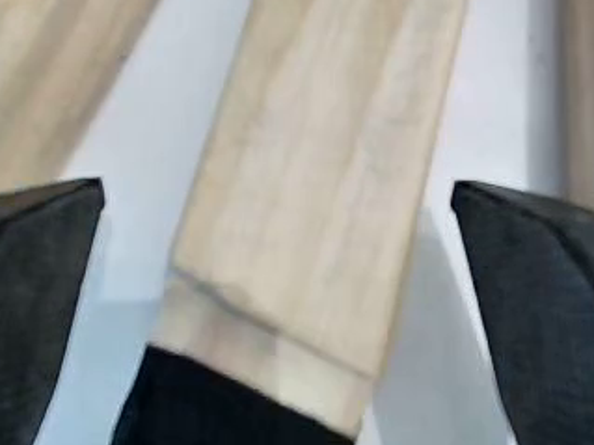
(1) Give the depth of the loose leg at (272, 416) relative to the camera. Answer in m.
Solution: 0.095 meters
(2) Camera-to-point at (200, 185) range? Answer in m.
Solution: 0.101 meters
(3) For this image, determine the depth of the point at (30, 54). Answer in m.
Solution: 0.113 meters
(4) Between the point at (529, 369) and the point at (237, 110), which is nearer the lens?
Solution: the point at (529, 369)
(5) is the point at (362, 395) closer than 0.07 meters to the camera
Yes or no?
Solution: no
